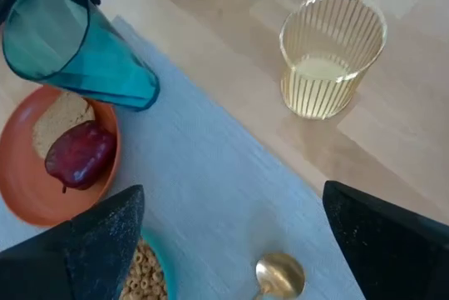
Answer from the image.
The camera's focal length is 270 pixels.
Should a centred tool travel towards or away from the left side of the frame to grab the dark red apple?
Towards

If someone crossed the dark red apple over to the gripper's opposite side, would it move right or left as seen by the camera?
Right

